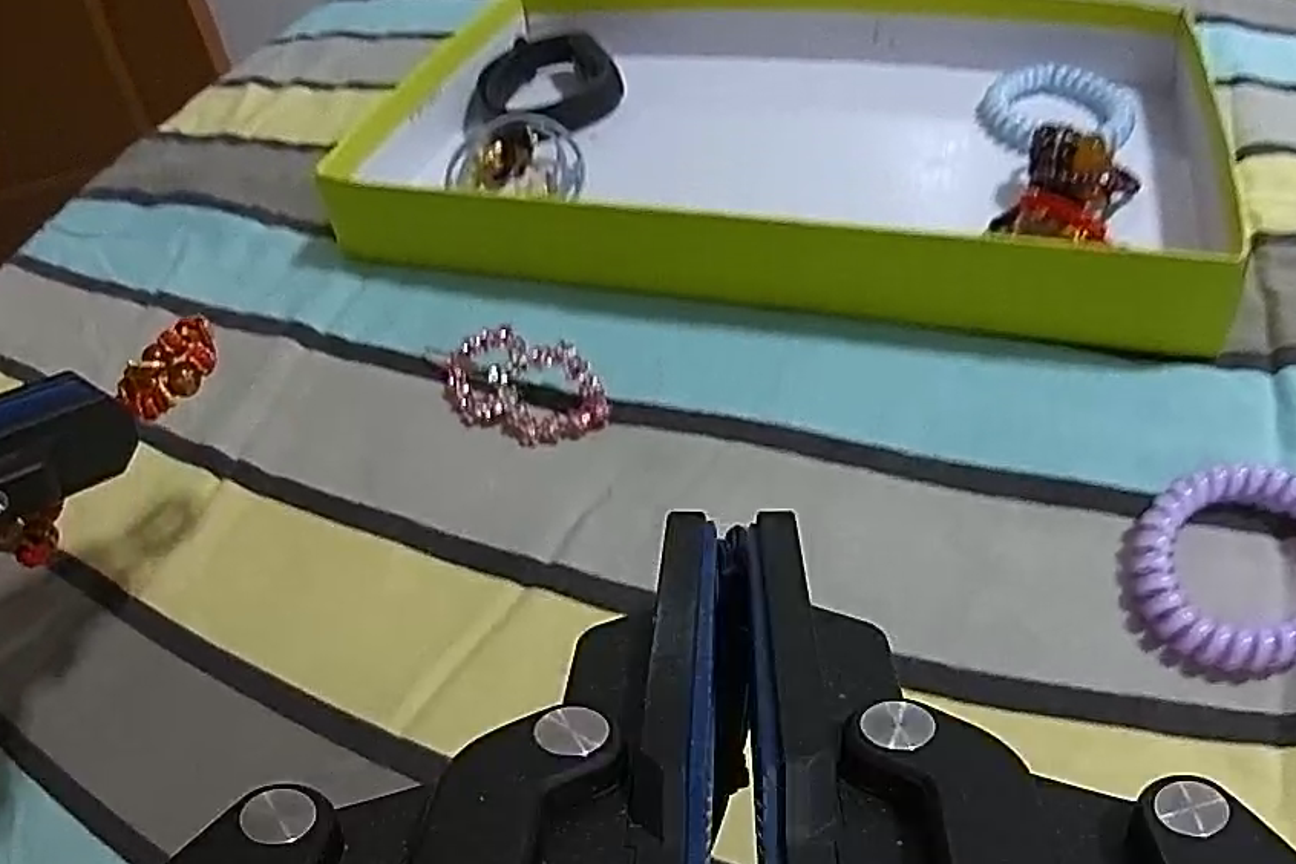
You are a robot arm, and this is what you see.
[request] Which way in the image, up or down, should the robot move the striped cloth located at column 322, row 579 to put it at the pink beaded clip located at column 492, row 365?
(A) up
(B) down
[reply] (A) up
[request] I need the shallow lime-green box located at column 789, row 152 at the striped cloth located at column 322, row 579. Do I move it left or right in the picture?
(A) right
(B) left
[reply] (B) left
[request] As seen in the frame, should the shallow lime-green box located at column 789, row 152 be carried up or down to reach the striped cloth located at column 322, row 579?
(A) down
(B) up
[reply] (A) down
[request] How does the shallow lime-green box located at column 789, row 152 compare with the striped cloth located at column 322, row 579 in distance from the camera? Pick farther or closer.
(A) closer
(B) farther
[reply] (B) farther
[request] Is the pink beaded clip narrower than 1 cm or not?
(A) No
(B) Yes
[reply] (A) No
